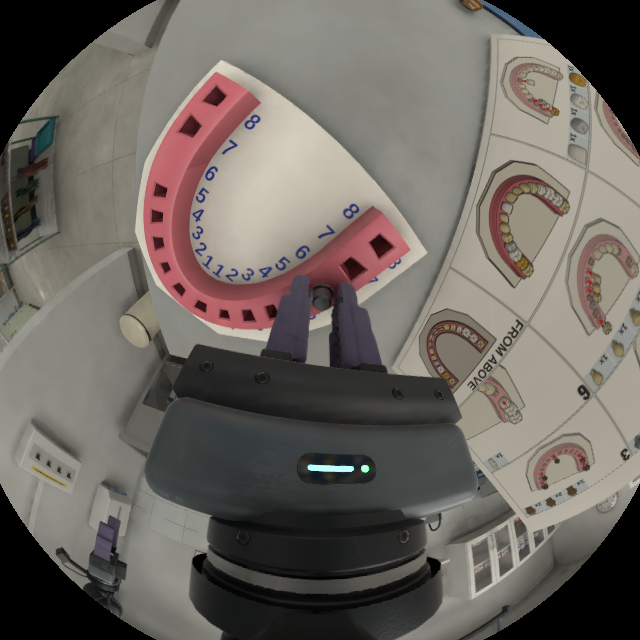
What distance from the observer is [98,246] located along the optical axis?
951 mm

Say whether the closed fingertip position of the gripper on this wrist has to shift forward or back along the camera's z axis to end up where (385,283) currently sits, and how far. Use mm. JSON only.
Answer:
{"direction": "forward", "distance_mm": 29}

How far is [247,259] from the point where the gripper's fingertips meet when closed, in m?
0.072

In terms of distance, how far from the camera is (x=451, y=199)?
14.3 centimetres

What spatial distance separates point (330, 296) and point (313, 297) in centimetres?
1.2

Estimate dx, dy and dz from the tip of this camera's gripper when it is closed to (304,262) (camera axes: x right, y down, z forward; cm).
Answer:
(-1.3, -2.9, 1.7)

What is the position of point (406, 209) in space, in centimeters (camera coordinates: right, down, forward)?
(7.1, -9.1, 15.3)

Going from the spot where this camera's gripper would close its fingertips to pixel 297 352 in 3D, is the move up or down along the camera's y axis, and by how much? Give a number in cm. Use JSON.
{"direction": "down", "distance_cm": 3.0}

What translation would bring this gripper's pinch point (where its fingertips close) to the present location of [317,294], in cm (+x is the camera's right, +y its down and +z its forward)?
(-0.2, 0.0, -0.8)

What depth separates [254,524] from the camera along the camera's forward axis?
1.13 inches

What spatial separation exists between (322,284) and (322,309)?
18 millimetres

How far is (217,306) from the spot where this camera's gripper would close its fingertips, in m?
0.089

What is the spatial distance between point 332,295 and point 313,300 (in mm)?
17

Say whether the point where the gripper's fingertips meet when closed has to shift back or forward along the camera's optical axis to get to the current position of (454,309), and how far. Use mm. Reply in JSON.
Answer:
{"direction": "forward", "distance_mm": 20}

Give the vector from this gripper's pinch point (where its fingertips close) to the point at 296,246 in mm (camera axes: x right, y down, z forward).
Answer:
(-19, -41, 11)

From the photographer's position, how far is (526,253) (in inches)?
4.09

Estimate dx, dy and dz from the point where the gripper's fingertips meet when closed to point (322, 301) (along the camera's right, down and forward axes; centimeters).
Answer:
(0.1, 0.5, -0.8)

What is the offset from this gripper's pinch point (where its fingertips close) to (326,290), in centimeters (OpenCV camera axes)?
(0.4, -0.4, -0.4)

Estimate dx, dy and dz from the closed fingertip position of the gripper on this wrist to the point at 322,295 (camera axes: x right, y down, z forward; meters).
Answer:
(0.001, 0.001, -0.010)

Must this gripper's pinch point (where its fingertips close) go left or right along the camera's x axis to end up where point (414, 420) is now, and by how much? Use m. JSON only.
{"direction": "right", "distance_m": 0.028}
